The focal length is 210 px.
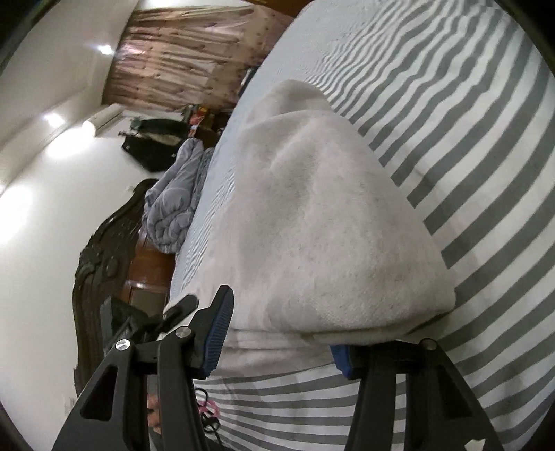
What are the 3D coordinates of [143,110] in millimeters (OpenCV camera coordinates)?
(-2218, -2082, 2616)

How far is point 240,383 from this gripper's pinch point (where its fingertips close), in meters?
0.14

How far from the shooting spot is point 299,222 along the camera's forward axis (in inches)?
4.10

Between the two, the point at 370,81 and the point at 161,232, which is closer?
the point at 370,81

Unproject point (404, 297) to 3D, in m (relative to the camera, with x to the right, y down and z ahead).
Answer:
(0.042, 0.020, 0.058)

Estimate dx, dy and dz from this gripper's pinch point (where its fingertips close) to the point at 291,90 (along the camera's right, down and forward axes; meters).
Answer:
(0.011, -0.149, 0.010)

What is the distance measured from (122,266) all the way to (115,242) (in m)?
0.23

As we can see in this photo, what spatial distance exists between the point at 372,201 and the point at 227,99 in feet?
11.56

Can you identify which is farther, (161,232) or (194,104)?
(194,104)

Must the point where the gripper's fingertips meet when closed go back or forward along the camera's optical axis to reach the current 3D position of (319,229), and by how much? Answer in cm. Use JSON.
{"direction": "back", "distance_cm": 3.9}

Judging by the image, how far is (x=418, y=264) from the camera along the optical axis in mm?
60

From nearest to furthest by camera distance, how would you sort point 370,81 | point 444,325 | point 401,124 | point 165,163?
point 444,325
point 401,124
point 370,81
point 165,163

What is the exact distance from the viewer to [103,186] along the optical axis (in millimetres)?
1587

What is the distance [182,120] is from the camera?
2713mm

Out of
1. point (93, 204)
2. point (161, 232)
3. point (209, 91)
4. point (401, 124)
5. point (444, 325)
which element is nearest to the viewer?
point (444, 325)

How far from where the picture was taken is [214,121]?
284.6 cm

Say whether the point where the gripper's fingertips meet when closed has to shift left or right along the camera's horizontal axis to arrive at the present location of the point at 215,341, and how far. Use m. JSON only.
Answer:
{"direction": "left", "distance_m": 0.026}

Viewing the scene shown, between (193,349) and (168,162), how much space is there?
2.54 meters

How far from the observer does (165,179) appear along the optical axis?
1.14 metres

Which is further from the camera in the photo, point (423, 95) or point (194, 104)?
point (194, 104)

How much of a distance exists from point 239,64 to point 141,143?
71.92 inches

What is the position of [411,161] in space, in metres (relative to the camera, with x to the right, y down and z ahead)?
(0.069, -0.037, 0.087)

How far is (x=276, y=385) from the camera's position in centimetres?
14.4

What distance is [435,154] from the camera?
0.07m

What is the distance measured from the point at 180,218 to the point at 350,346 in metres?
1.20

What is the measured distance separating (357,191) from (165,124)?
2592 mm

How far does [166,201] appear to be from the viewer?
1.04 m
